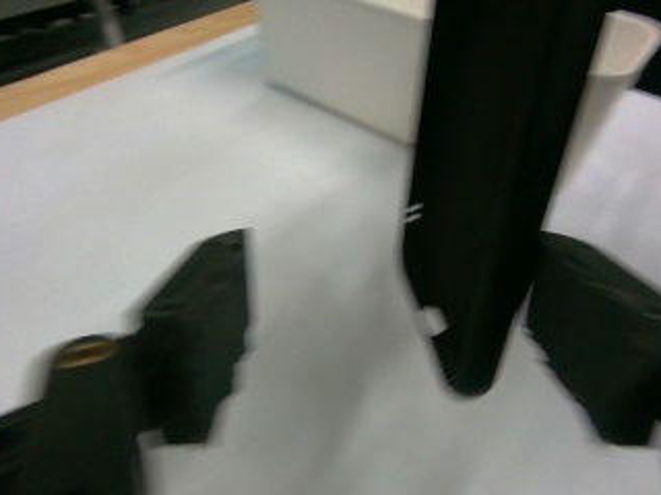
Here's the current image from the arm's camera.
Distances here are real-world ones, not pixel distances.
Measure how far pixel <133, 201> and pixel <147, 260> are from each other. 55mm
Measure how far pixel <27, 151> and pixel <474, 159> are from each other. 332mm
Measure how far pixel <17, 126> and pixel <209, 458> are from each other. 299mm
